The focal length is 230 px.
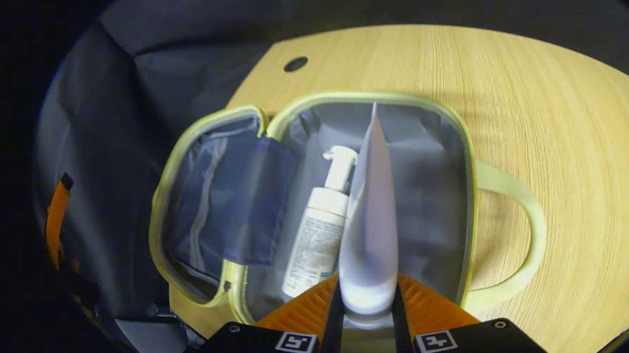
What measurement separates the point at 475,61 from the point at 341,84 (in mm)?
235

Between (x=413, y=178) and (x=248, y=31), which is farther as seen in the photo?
(x=248, y=31)

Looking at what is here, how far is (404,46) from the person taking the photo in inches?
12.92

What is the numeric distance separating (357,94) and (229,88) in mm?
540

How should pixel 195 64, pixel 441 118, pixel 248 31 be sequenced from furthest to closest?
pixel 195 64
pixel 248 31
pixel 441 118

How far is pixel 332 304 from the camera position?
3.99 inches

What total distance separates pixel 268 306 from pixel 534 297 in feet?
0.970

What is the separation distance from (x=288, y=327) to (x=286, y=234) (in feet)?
0.554

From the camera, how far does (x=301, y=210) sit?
0.255m

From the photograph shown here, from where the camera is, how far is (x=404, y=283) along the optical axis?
0.368 ft

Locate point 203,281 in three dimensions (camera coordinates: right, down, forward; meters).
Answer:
(-0.160, 0.157, 0.252)

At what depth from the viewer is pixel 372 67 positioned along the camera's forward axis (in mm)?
334

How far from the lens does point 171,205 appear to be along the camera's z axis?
31.9 centimetres

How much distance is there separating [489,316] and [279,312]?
0.215 m

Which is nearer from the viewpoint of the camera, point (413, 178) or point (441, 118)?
point (441, 118)

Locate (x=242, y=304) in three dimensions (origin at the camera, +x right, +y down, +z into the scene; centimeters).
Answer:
(-8.1, 14.4, 18.8)

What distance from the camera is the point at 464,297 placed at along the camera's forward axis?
107 millimetres

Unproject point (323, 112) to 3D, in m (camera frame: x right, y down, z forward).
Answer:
(0.009, -0.084, 0.257)

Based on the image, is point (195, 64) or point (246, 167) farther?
point (195, 64)

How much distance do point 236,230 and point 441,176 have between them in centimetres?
21.6

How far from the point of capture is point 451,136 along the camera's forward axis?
182 mm

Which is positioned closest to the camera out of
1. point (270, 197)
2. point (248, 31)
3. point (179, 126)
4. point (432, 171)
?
point (432, 171)

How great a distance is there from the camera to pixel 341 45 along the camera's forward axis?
1.300ft
